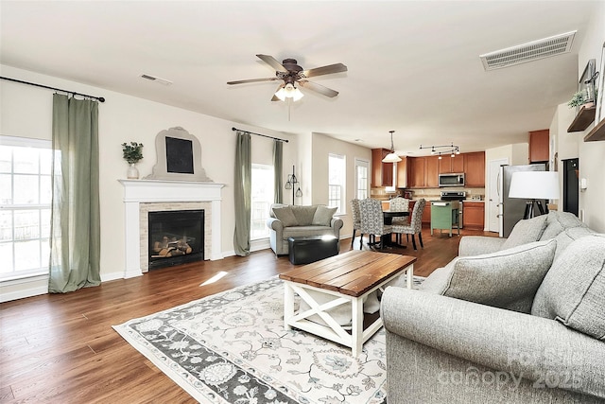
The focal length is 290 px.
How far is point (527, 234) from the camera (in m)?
2.15
